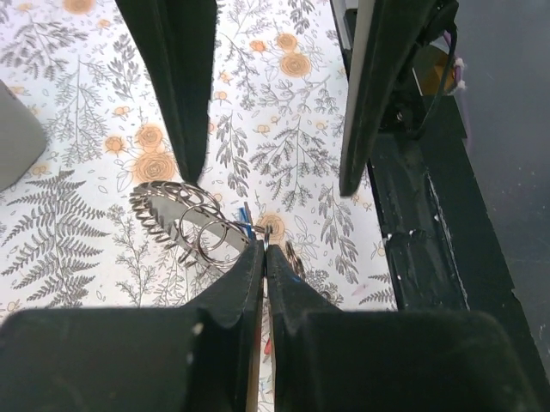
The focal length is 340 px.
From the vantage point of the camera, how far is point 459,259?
0.344m

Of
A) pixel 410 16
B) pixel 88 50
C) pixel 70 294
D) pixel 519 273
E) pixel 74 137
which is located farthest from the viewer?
pixel 88 50

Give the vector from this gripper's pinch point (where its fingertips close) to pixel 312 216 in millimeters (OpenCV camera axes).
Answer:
(47, -10, 204)

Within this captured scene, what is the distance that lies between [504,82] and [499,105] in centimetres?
4.0

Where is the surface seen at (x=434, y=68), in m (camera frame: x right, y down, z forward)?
(0.219, -0.186, 0.440)

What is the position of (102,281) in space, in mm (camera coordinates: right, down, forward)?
(-157, 69, 317)

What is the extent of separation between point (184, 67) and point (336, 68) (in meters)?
0.377

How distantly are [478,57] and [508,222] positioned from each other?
241 mm

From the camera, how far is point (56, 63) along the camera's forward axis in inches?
16.11

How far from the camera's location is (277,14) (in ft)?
1.514

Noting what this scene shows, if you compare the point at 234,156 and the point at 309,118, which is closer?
the point at 234,156

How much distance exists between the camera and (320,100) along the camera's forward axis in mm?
410

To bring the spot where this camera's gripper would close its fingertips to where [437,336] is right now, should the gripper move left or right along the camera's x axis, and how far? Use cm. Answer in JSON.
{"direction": "right", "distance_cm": 1.8}

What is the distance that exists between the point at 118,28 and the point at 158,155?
203 mm

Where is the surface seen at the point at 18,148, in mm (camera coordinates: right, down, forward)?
(-249, -61, 332)

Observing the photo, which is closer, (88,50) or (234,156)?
(234,156)

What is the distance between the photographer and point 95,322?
3.3 cm

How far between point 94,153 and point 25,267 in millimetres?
134

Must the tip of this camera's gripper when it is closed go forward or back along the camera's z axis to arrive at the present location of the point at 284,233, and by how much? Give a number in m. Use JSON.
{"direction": "forward", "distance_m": 0.195}

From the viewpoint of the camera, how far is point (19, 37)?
0.420 m

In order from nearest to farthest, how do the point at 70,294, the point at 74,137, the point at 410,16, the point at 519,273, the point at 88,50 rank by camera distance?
the point at 410,16 → the point at 70,294 → the point at 519,273 → the point at 74,137 → the point at 88,50

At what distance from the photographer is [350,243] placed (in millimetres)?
345

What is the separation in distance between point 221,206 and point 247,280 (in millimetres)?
259

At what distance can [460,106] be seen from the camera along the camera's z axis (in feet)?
1.381

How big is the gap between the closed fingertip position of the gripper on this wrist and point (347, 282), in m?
0.204

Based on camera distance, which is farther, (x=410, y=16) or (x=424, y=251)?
(x=424, y=251)

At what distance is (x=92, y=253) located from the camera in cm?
32.6
